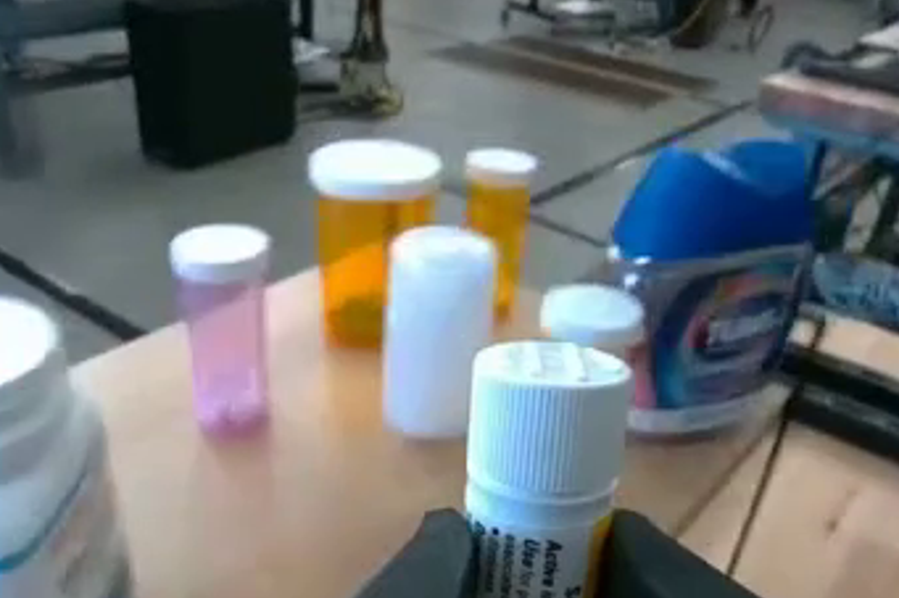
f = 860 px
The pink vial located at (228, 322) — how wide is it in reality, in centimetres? 2.3 centimetres.
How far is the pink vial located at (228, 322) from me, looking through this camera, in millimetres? 249 millimetres.
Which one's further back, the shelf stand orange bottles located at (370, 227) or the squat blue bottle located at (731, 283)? The shelf stand orange bottles.
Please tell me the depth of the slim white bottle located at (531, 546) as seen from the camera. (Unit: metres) 0.100 metres.
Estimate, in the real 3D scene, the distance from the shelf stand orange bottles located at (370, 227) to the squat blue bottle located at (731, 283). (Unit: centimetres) 12.2 centimetres.
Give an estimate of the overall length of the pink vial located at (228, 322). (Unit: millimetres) 65 millimetres.
